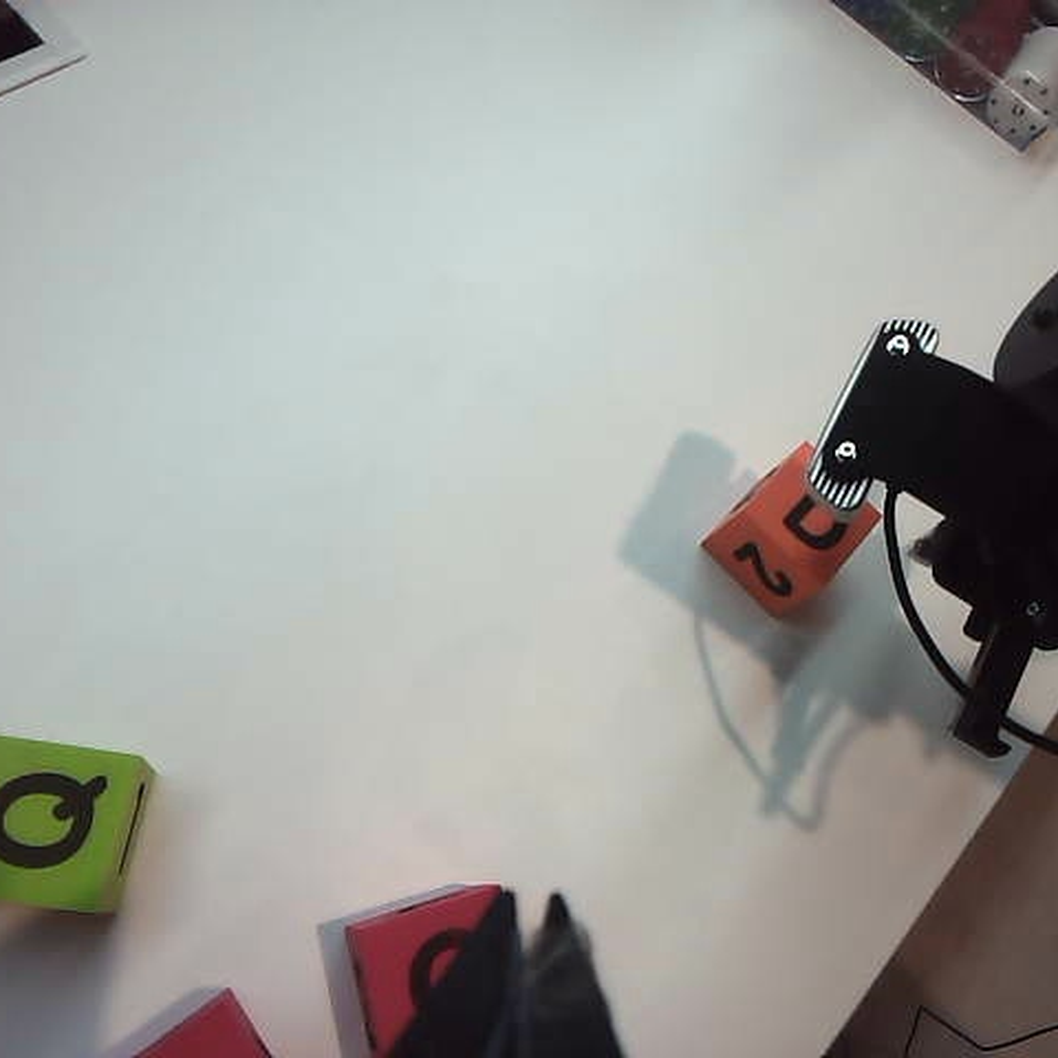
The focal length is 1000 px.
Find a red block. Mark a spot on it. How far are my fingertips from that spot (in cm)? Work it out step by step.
Where the fingertips would meet: at (527, 932), depth ~ 9.5 cm
Red block: at (779, 541), depth ~ 44.2 cm
Forward = object depth - fingertip depth = 44.2 - 9.5 = 34.7 cm
Right of the fingertips ~ 7.8 cm
Down from the fingertips ~ -3.4 cm
Distance = sqrt(forward**2 + right**2 + down**2) = sqrt(34.7**2 + 7.8**2 + (-3.4)**2) = 35.7 cm
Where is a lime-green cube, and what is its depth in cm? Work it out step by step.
Location: (40, 816)
Edge pixels: (24, 901), (49, 742)
Apparent size = sqrt((49 - 24)**2 + (901 - 742)**2) = 161 px
Physical size ~ 4.8 cm
Distance = focal length * physical size / apparent size = 1000 * 4.8 / 161 = 29.8 cm
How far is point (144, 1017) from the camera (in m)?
0.352
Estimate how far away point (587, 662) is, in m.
0.447
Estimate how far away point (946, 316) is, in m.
0.586
